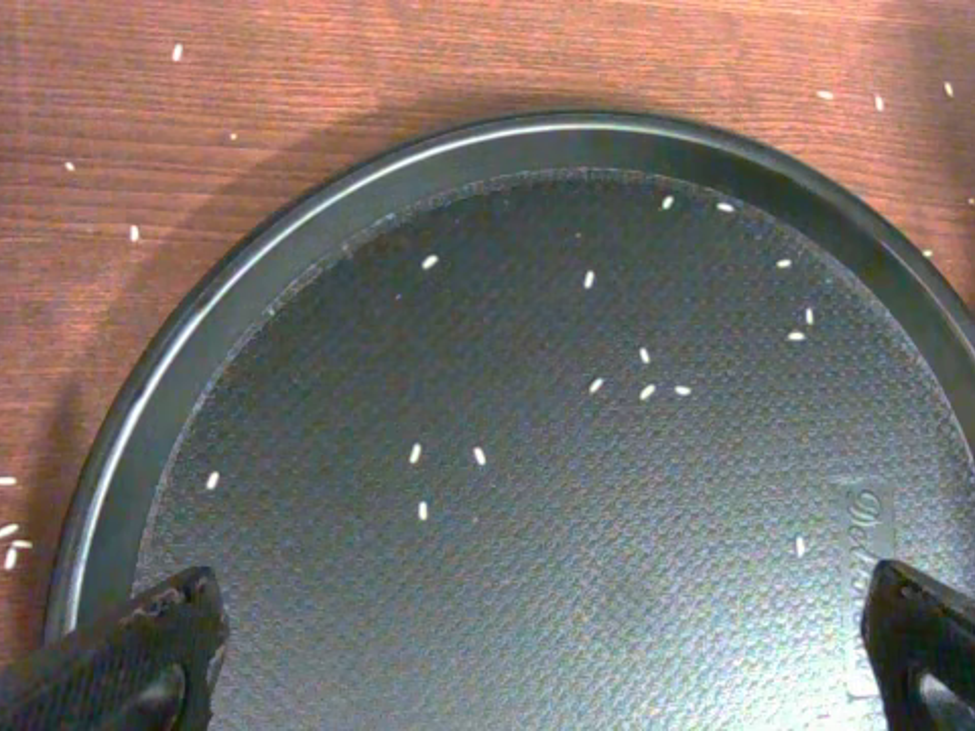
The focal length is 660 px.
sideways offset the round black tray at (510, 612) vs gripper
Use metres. left 0.013m
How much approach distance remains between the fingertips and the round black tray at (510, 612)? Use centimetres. 10.2cm
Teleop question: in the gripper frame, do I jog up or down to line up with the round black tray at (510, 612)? down
